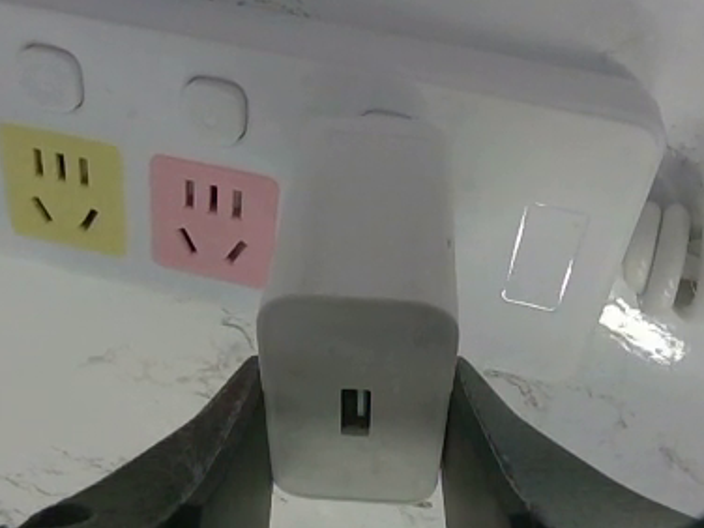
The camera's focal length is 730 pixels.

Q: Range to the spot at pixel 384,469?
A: 12.9cm
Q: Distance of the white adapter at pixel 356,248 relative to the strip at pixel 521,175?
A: 6.4cm
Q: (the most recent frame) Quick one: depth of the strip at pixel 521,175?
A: 16.7cm
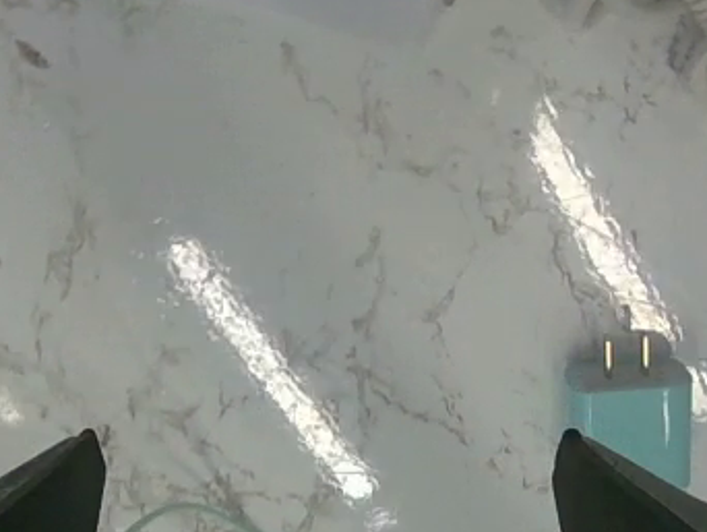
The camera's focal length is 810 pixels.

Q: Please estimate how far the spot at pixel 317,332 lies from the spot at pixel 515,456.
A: 9.3cm
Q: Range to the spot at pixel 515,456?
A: 31.5cm
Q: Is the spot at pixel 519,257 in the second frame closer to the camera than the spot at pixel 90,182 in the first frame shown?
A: No
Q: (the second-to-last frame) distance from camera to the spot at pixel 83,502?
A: 7.9cm
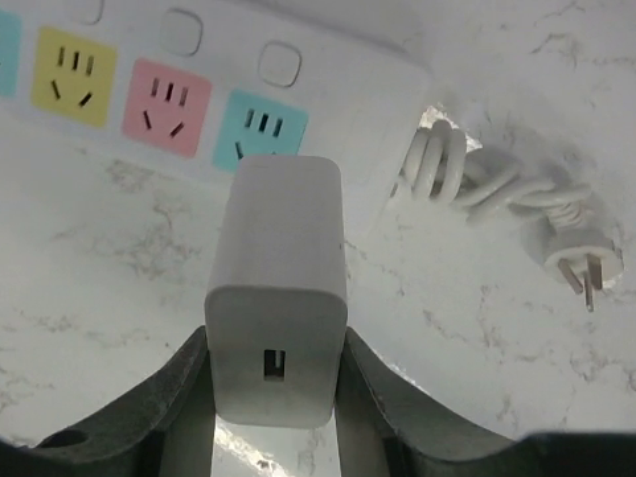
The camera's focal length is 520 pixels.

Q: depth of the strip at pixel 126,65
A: 21.3cm
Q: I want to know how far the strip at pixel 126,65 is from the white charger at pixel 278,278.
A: 15.0cm
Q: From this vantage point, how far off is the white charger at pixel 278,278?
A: 10.8cm
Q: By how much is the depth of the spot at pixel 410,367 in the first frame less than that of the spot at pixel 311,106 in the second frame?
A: 16.8cm
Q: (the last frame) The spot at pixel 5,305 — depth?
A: 28.7cm
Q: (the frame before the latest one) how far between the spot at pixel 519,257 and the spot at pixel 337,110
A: 8.2cm
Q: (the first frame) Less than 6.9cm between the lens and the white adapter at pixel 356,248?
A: No
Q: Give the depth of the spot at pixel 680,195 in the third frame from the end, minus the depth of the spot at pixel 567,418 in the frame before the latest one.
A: -11.5cm
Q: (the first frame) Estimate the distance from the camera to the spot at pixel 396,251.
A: 11.9cm
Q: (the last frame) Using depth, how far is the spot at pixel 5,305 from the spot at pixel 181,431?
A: 25.7cm
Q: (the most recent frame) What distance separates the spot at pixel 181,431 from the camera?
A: 8.6cm
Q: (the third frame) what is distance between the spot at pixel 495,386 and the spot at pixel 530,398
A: 2.1cm
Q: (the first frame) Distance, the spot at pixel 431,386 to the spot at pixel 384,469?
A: 2.1cm
